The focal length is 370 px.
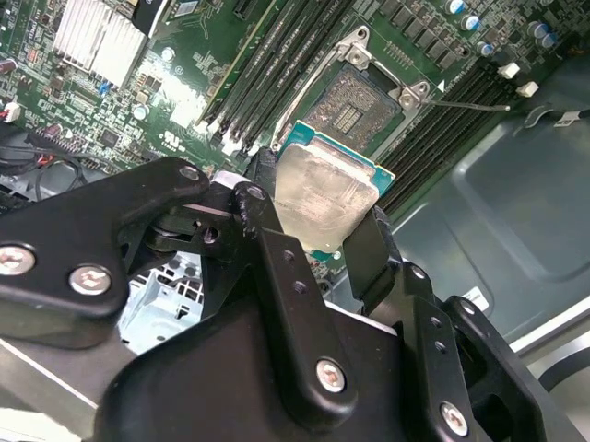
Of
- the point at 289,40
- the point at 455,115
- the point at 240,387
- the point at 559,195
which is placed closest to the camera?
the point at 240,387

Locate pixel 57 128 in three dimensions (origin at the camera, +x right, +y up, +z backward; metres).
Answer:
(-0.169, 0.065, -0.260)

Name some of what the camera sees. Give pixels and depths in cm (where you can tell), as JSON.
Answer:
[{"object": "thin lever wire", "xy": [473, 107]}, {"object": "cpu", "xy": [324, 195], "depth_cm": 14.5}]

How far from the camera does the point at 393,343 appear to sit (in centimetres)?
8.9

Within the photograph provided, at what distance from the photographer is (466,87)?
0.246 m

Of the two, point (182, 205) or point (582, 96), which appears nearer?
point (182, 205)

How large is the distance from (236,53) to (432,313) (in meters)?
0.205

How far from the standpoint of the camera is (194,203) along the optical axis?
103 mm

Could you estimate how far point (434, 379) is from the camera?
0.242ft

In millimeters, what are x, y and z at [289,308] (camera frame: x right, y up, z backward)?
(-1, -17, -71)

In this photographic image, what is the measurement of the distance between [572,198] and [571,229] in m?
0.020

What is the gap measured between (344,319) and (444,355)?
0.024 m

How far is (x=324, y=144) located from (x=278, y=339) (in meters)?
0.087

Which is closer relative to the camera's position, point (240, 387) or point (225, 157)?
point (240, 387)

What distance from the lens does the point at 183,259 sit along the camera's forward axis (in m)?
0.342

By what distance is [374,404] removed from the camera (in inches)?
2.73

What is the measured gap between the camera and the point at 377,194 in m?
0.145

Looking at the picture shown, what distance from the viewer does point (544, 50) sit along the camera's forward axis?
0.767ft
